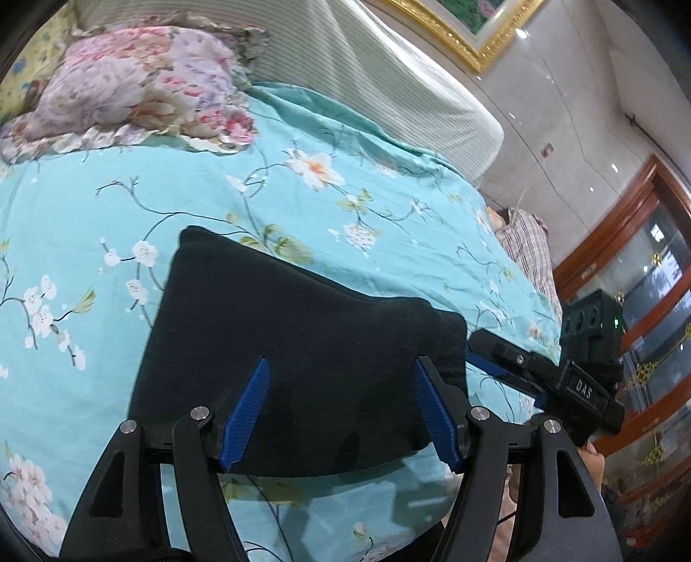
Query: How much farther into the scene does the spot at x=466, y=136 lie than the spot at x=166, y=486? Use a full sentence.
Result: The depth gap between the spot at x=166, y=486 and the farther spot at x=466, y=136 is 0.585 meters.
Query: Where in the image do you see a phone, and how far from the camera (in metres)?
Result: I'd need a view that shows the phone, and this one doesn't.
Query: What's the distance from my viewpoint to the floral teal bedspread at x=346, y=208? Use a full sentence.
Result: From where the picture was taken, the floral teal bedspread at x=346, y=208 is about 0.403 meters away.
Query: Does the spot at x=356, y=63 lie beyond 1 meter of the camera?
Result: no
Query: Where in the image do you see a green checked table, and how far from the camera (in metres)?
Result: I'd need a view that shows the green checked table, and this one doesn't.
